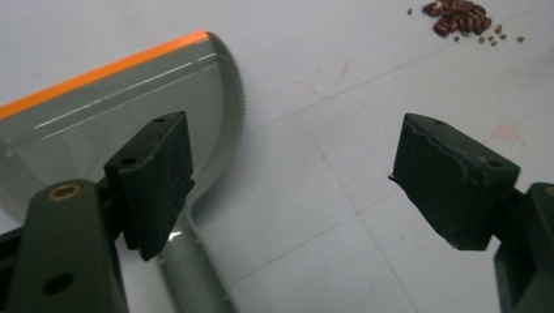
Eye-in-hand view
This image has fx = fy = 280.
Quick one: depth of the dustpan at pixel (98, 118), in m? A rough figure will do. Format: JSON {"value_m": 0.22}
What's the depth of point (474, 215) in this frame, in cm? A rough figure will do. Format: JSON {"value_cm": 8}
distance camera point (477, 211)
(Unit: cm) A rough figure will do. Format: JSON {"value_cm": 8}
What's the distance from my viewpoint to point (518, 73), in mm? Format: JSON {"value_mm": 256}
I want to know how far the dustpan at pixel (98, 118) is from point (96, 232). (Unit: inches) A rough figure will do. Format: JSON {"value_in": 8}
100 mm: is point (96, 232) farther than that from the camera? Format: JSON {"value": false}
